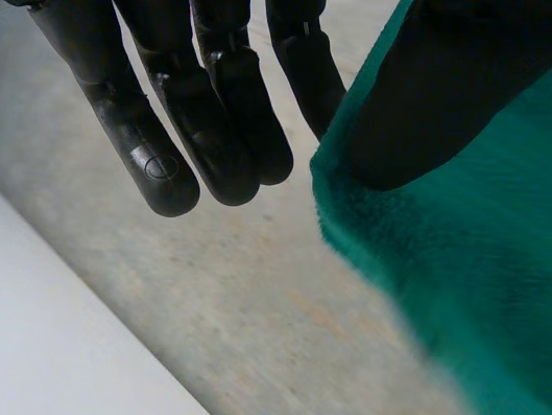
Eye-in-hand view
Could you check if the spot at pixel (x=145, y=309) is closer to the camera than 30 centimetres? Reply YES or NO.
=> NO.
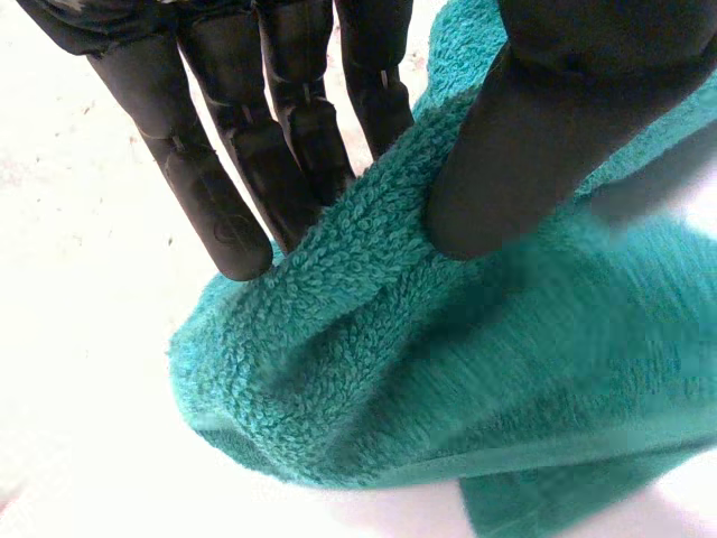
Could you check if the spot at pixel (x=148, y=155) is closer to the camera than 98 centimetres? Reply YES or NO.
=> YES.
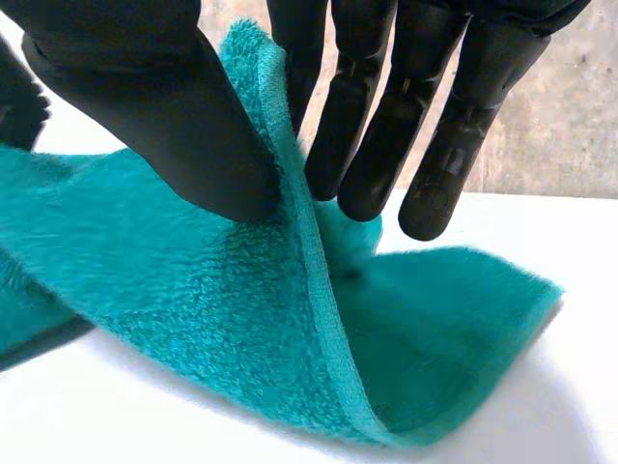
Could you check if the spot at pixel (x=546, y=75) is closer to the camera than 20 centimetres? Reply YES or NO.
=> NO.
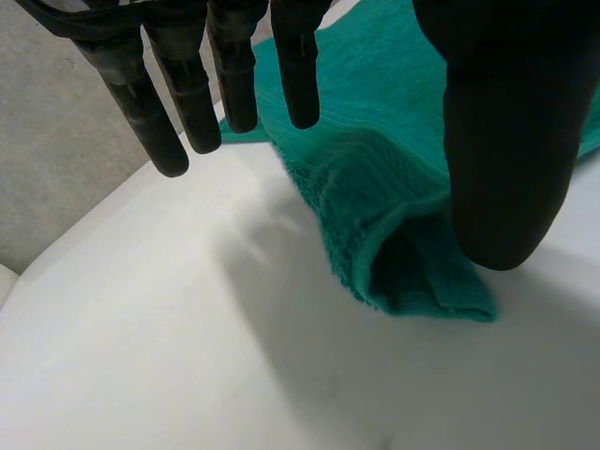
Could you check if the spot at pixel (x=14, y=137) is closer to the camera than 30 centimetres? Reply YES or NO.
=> NO.
